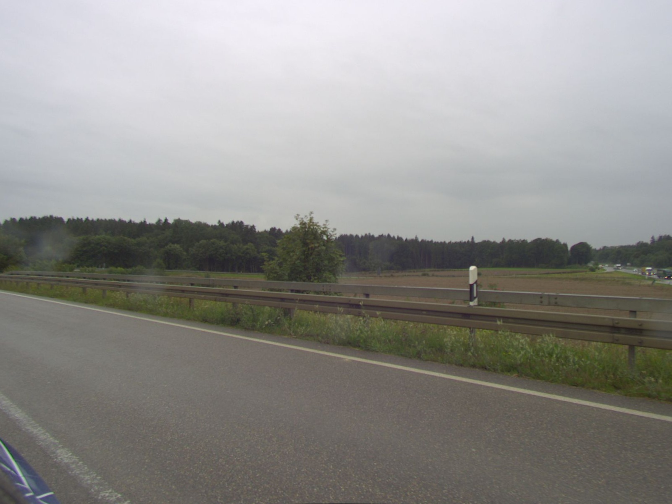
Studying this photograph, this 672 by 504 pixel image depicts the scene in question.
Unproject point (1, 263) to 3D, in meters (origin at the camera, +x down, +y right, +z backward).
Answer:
(1.14, -34.64, -43.93)

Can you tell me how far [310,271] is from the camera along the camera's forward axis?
15.3m

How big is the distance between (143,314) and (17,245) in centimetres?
4465

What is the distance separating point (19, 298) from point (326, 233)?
1266 centimetres

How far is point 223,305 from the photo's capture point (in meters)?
11.1

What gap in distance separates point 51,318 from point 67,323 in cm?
142

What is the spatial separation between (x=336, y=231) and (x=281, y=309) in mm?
7631

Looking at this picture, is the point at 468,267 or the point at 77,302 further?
the point at 77,302

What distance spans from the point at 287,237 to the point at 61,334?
8.60m

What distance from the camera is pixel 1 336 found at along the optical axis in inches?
327

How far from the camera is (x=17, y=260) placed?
47.2 metres

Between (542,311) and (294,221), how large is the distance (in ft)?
38.6

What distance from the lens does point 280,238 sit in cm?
1599

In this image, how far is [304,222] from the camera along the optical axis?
52.1 ft

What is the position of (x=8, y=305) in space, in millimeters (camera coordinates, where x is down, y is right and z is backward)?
(1758, -11172, -14461)

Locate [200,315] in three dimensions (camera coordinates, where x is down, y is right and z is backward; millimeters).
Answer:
(1435, -3163, -9796)

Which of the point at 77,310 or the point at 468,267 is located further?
the point at 77,310

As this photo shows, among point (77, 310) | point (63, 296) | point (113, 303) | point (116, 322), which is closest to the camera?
point (116, 322)

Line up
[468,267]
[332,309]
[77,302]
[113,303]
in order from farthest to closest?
1. [77,302]
2. [113,303]
3. [332,309]
4. [468,267]

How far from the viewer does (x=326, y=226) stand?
1621 cm

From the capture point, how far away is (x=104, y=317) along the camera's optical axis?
10745 mm

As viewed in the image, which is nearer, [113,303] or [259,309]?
[259,309]

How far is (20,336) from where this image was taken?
8287mm
